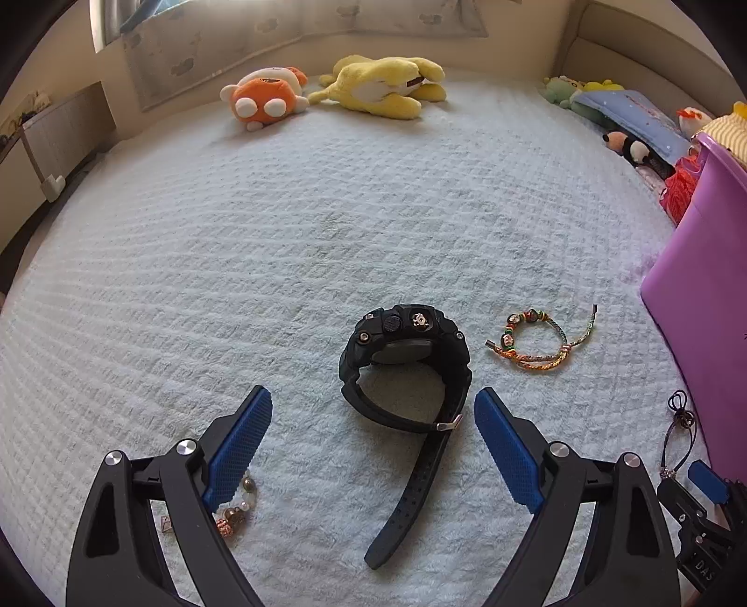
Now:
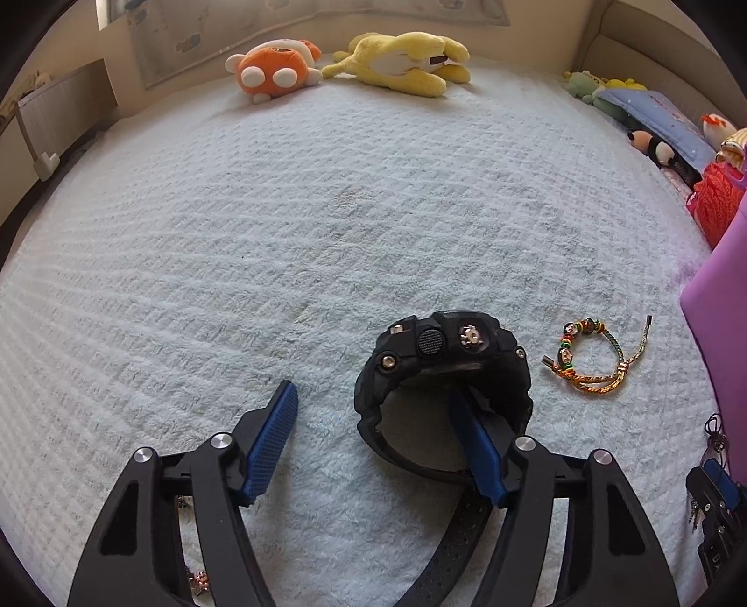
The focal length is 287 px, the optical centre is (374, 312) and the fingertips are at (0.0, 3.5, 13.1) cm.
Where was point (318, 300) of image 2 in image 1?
[309, 304]
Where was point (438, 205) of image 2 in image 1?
[404, 224]
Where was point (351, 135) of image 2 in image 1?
[334, 165]
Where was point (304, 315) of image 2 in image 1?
[299, 316]
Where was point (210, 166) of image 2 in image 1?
[216, 195]
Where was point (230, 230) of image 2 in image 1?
[238, 252]
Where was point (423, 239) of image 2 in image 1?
[391, 254]
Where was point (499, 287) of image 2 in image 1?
[451, 288]
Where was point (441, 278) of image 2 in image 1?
[404, 284]
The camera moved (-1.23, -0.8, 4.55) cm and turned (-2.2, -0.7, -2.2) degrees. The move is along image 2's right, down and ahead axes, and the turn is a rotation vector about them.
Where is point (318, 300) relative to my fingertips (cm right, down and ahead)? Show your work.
In image 1: (309, 304)
Lens distortion: small
Without the rotation = (309, 304) rotated by (2.2, 0.7, 2.2) degrees = (313, 291)
Parallax in y = 291 - 300 = -9 px, too small to triangulate
Estimated depth ~ 14.1 cm
Right of the camera = (x - centre x) * depth / focal length = (318 - 374) * 14.1 / 287 = -2.8 cm
Down from the camera = (y - centre y) * depth / focal length = (300 - 312) * 14.1 / 287 = -0.6 cm
From the fingertips = (right, down, depth) - fingertips = (-2.8, -0.6, 14.1) - (0.0, 3.5, 13.1) = (-2.8, -4.1, 1.0) cm
Between the fingers? no
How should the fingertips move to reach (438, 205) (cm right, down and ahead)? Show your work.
In image 1: (404, 224)
Lens distortion: too large to triangulate
Estimated depth ~ 18.1 cm
Right of the camera ~ 4.3 cm
Down from the camera ~ -7.2 cm
From the fingertips = (right, down, depth) - fingertips = (4.3, -7.2, 18.1) - (0.0, 3.5, 13.1) = (4.3, -10.7, 5.0) cm
Between the fingers? no
